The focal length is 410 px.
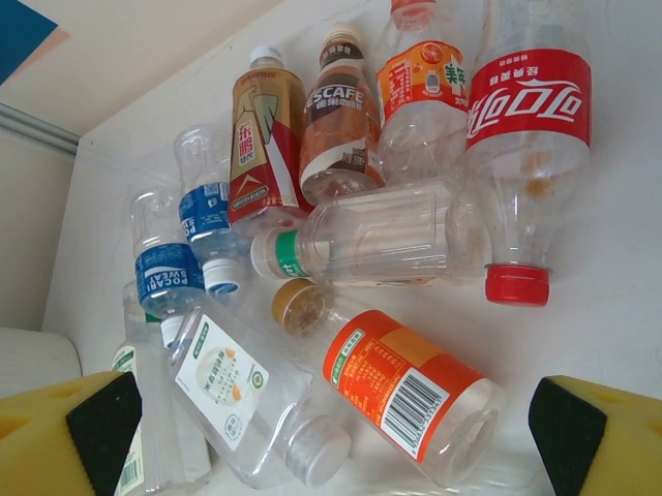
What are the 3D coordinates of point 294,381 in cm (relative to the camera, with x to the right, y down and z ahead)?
(-2.2, 8.4, 25.6)

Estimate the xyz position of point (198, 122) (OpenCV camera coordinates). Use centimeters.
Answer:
(-15.8, -15.2, 49.0)

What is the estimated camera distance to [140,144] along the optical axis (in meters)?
0.57

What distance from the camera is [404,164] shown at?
24.7cm

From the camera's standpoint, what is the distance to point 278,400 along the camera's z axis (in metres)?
0.26

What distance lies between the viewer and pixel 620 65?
9.14 inches

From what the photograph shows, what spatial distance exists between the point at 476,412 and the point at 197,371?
20.8cm

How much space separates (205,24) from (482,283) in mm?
446

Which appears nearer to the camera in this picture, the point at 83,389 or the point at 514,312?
the point at 83,389

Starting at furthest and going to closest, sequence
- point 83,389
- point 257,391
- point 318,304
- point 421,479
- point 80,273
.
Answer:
point 80,273, point 318,304, point 257,391, point 421,479, point 83,389

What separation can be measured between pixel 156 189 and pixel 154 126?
18.9 centimetres

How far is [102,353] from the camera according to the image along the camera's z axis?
49.7 cm

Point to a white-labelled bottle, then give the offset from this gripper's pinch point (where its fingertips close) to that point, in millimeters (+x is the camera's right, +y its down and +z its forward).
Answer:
[243,388], offset (-60, 62, 184)

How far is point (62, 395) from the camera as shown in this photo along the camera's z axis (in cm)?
7.7

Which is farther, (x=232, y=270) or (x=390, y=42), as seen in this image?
(x=232, y=270)

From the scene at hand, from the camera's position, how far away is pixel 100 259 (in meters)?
0.56

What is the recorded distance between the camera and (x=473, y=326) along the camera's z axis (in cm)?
24.7

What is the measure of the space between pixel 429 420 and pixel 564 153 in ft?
0.48

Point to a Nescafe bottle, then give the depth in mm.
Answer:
(340, 124), 275 mm

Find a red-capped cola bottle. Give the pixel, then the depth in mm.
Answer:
(530, 98), 198 mm
